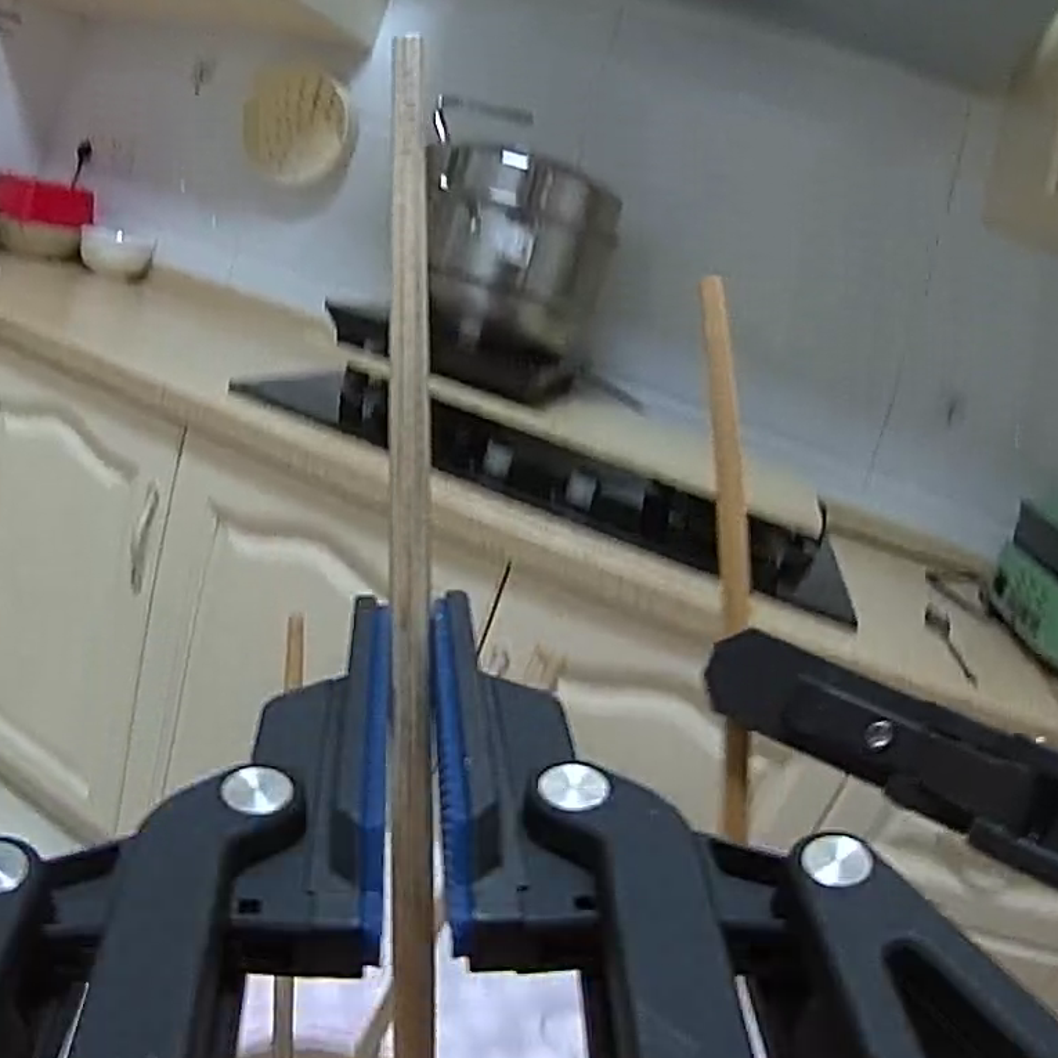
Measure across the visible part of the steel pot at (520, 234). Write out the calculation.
Real span ≈ 23.6 cm
Edges: (492, 336), (531, 152)
Span in the image = √((531 − 492)² + (336 − 152)²) = 188 px
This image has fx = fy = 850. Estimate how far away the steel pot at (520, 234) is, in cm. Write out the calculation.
Distance = focal length × real span ÷ span in the image = 850 × 23.6 ÷ 188 = 106.7 cm
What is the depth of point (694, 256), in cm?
127.1
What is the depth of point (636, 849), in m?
0.069
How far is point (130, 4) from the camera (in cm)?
146.3
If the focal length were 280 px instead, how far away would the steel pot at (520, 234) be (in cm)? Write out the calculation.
Distance = focal length × real span ÷ span in the image = 280 × 23.6 ÷ 188 = 35.1 cm
